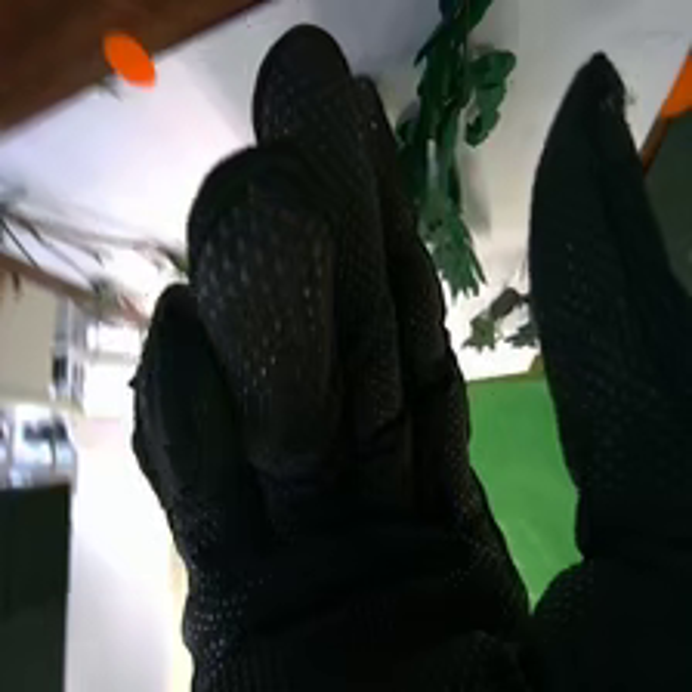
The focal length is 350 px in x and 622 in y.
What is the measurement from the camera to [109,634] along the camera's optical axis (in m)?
2.876

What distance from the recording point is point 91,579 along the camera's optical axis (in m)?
2.973

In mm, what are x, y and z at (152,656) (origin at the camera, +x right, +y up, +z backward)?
(-1578, -1413, -2777)

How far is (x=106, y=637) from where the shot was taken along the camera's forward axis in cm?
288.1

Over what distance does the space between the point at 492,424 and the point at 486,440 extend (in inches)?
1.52

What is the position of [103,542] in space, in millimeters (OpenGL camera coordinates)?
(-2125, -965, -2987)

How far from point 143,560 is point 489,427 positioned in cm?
287.9

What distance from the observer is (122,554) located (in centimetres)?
293.6

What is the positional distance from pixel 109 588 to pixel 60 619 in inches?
105.97

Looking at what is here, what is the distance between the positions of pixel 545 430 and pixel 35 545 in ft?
4.711

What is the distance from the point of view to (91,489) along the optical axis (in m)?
3.078

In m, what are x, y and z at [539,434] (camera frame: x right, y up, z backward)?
(0.665, -0.178, -1.218)

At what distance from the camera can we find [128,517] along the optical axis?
2965mm

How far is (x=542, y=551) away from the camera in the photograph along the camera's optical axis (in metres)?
1.171

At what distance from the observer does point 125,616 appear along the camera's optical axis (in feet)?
9.405

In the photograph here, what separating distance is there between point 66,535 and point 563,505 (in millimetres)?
1421

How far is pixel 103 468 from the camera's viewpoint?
3073 millimetres
